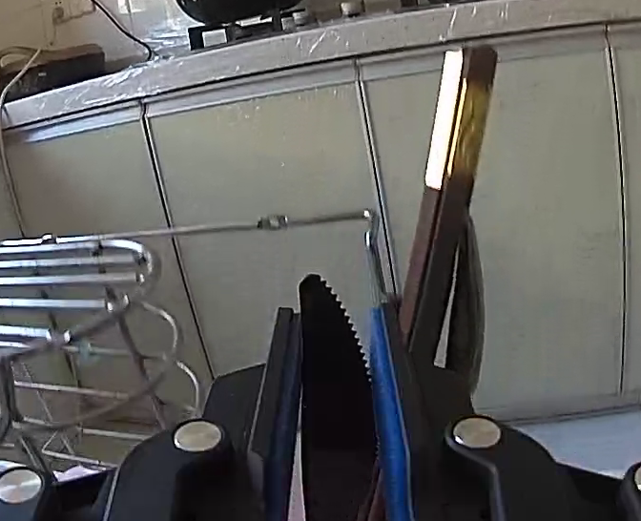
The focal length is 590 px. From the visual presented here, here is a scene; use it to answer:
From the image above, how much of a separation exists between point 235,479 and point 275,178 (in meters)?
0.915

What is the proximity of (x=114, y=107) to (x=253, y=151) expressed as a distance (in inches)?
10.96

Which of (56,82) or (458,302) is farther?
(56,82)

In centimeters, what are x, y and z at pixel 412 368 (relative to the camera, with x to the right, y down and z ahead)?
(1.6, 1.9, 10.1)

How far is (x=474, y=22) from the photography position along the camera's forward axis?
79.3cm

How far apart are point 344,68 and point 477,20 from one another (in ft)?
0.718

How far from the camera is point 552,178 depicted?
0.865m

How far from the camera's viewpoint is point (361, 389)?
12.2 cm

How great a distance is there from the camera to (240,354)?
1139 mm

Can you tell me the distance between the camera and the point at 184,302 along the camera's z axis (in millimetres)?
1123

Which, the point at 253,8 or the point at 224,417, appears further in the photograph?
the point at 253,8

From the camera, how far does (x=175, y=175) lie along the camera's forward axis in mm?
1017

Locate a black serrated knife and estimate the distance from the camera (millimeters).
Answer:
[329, 388], 121 millimeters

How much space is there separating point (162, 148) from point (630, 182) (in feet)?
2.604

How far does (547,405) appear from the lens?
3.404 ft

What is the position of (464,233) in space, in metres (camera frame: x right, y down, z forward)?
(0.035, -0.006, 0.139)

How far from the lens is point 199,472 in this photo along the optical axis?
0.254 ft

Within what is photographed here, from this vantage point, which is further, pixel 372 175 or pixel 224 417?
pixel 372 175
